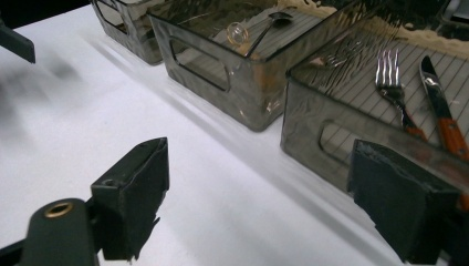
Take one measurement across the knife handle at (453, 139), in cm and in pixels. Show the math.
Physical span ≈ 1.4 cm
Opposite edges: (444, 144), (461, 136)
Span in the image = √((461 - 444)² + (144 - 136)²) = 19 px
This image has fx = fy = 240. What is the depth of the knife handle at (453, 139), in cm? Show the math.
Depth = focal length · physical span / span in the image = 240 · 1.4 / 19 = 17.7 cm
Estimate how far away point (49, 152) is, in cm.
22.8
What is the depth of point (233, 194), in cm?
18.5
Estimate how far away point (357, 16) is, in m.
0.236
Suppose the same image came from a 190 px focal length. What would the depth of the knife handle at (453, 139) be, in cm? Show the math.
Depth = focal length · physical span / span in the image = 190 · 1.4 / 19 = 14.0 cm
